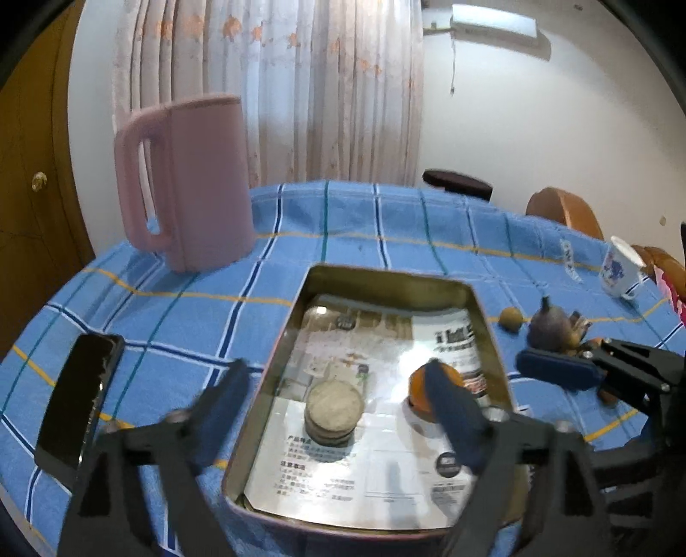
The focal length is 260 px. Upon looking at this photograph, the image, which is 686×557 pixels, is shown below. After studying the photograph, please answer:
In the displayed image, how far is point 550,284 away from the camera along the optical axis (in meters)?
0.31

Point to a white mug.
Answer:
(620, 269)

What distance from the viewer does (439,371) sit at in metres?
0.10

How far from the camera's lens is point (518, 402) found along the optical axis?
0.533ft

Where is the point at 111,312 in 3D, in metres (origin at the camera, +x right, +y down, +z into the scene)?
(-0.254, 0.022, 0.216)

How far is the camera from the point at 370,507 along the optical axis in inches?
4.38

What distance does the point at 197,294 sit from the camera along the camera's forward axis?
0.841ft

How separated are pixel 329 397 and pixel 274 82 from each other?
123.5cm

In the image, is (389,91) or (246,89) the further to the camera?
(389,91)

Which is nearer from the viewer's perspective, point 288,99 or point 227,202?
point 227,202

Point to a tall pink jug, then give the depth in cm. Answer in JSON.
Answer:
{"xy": [206, 179], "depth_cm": 25.0}

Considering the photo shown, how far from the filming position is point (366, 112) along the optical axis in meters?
1.38

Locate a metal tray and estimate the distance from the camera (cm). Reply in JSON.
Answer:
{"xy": [275, 356], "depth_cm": 15.1}

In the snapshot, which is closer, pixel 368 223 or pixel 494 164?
pixel 368 223

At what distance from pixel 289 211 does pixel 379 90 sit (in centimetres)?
167.3

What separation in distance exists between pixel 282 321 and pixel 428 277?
13.6 centimetres

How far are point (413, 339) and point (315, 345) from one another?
86 mm

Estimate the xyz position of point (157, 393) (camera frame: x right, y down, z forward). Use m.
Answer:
(-0.138, 0.078, 0.158)

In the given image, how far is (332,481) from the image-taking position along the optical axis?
125 millimetres

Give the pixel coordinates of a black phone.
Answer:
(79,399)

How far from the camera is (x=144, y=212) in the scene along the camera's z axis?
0.21 m
